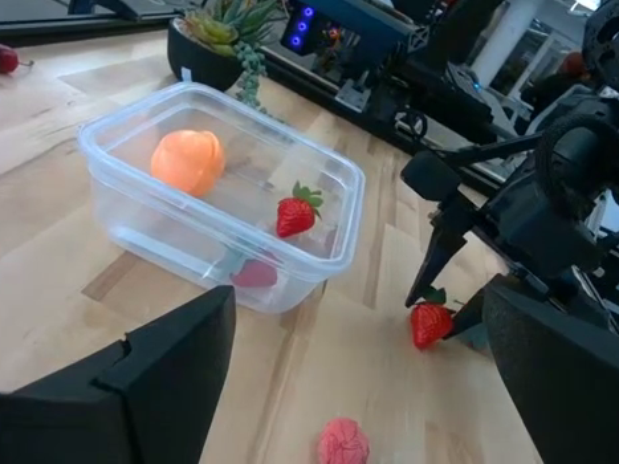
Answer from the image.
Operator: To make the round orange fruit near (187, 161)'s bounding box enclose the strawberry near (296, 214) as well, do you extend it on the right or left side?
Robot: right
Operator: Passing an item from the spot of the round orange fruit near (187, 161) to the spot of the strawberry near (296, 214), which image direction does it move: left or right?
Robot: right
